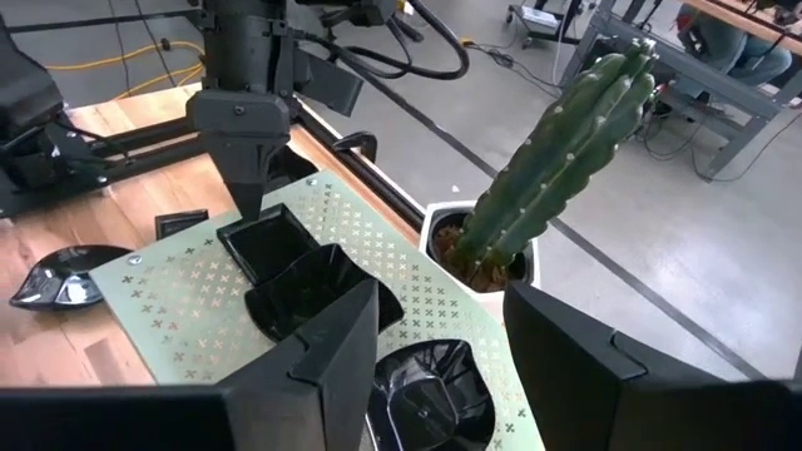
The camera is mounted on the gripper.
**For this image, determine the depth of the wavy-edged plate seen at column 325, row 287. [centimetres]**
32.4 cm.

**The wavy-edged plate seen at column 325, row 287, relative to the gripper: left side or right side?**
Left.

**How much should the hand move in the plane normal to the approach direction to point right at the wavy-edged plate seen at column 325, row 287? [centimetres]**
7.7 cm left / 10.5 cm down.

